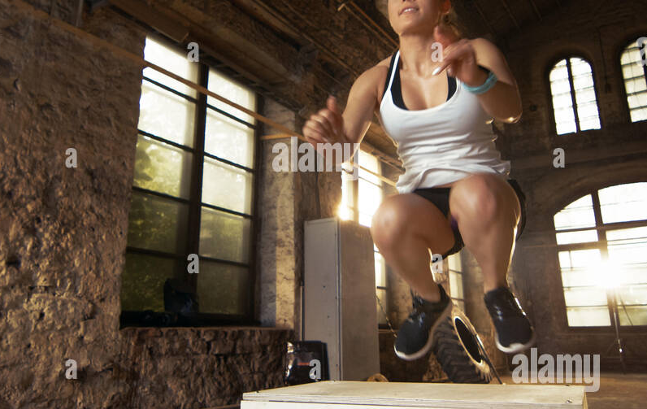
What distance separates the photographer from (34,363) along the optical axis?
3011 millimetres

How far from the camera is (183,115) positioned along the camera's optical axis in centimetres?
474

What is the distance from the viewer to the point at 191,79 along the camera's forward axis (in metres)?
4.89

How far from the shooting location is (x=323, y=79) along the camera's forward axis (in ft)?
20.4

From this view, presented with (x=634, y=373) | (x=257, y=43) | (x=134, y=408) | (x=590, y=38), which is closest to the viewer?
(x=134, y=408)

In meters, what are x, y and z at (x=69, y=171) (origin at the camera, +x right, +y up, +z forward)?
(-1.64, 0.21, 3.40)

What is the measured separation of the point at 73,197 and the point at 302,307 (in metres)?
2.47

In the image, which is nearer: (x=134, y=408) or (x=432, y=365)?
(x=134, y=408)

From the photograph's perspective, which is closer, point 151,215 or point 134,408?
point 134,408

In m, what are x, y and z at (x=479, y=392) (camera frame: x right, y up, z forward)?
(0.35, -0.42, 1.20)

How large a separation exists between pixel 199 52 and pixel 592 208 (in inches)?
343

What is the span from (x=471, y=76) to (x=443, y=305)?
0.58 m

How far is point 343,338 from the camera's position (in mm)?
4802

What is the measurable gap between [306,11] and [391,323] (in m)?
4.14

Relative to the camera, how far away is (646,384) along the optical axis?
24.2ft

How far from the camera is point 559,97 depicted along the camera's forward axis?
36.8 feet

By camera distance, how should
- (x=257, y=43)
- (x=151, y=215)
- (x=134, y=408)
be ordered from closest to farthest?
1. (x=134, y=408)
2. (x=151, y=215)
3. (x=257, y=43)

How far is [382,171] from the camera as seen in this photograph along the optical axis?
26.3 feet

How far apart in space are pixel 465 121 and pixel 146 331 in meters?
3.05

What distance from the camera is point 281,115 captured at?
18.9 ft

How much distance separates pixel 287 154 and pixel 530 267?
7.17 meters

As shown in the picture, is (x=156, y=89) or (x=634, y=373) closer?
(x=156, y=89)

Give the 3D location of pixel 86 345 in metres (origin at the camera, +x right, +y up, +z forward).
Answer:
(-1.48, -0.88, 3.29)
